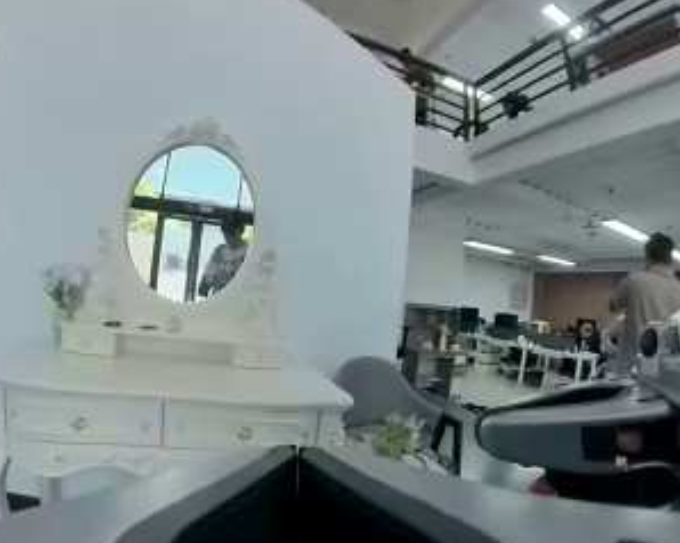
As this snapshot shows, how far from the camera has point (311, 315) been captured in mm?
1351

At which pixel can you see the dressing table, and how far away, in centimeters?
(167, 409), 74.4 centimeters

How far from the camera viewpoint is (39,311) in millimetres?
921

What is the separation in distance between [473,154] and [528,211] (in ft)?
5.269

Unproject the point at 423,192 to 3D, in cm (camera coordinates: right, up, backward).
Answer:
(109.1, 102.5, -442.8)

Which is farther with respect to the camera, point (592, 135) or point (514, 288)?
point (514, 288)

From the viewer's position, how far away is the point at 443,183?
157.11 inches

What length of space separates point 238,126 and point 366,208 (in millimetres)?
621

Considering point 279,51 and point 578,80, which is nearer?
point 279,51

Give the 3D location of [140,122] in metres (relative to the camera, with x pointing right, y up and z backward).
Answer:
(-0.713, 0.553, -1.073)

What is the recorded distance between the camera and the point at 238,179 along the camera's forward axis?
123.5 centimetres

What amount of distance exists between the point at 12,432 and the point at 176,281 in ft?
2.290

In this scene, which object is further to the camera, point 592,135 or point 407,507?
point 592,135

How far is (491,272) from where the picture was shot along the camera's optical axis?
6167 millimetres

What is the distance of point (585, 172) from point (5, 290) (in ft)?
15.226

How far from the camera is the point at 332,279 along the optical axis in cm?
139.2

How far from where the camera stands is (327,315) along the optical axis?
1.385 metres

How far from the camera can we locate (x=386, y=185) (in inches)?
59.86
